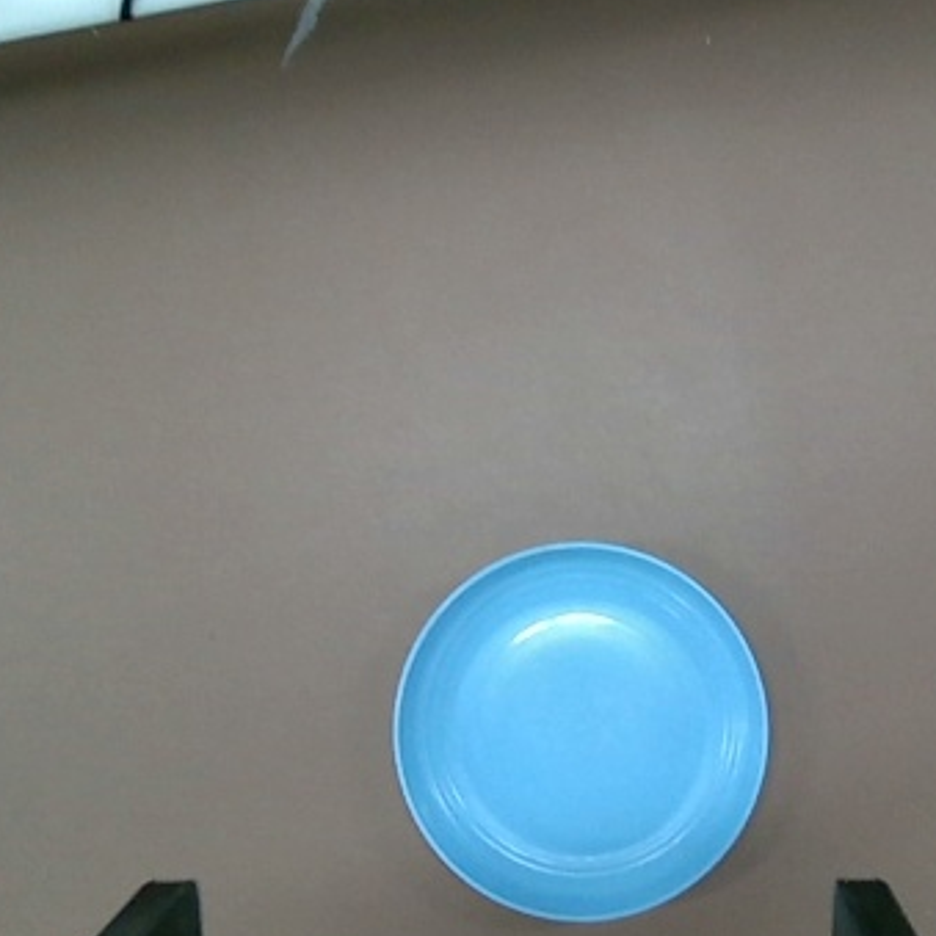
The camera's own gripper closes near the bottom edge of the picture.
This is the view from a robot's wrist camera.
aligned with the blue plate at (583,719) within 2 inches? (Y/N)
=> N.
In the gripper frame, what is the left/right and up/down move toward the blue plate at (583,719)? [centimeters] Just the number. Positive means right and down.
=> (0.7, 9.4)
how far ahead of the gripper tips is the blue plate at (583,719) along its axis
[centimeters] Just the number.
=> 41.1
